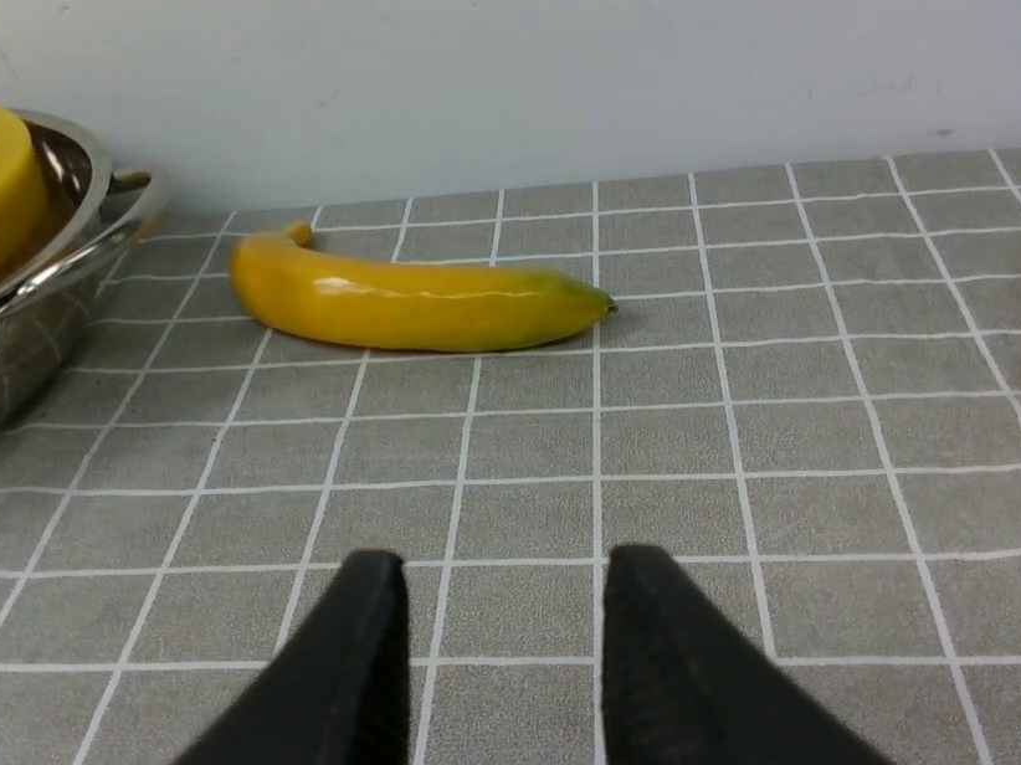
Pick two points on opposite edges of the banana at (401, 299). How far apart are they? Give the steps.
Actual size ≈ 16.3 cm
Opposite edges: (232, 267), (578, 333)
Apparent size = sqrt((578 - 232)^2 + (333 - 267)^2) = 352 px
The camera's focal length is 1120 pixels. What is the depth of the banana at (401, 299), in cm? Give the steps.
Distance = focal length * actual size / apparent size = 1120 * 16.3 / 352 = 51.9 cm
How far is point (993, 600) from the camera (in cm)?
32.9
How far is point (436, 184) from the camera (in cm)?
62.2
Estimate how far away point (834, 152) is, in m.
0.598
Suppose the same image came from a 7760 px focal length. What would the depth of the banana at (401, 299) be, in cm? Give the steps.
Distance = focal length * actual size / apparent size = 7760 * 16.3 / 352 = 359.3 cm
